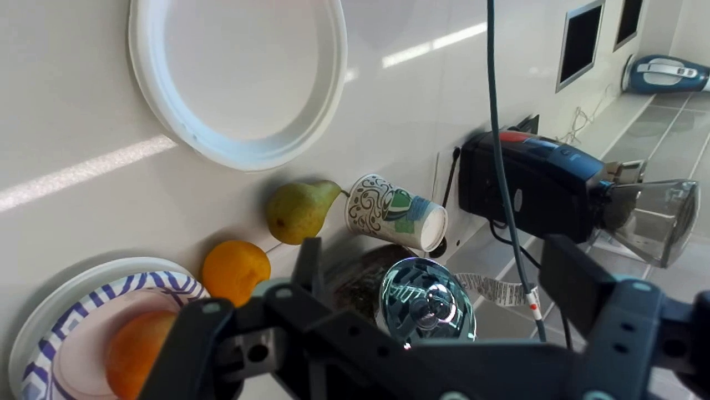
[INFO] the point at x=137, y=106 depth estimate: 32.5 centimetres.
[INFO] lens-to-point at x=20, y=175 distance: 28.4 centimetres.
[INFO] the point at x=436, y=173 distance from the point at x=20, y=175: 55.6 centimetres.
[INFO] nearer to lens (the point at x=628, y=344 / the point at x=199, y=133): The point at x=628, y=344.
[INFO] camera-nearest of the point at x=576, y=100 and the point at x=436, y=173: The point at x=436, y=173.
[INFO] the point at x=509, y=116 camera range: 87.2 centimetres.
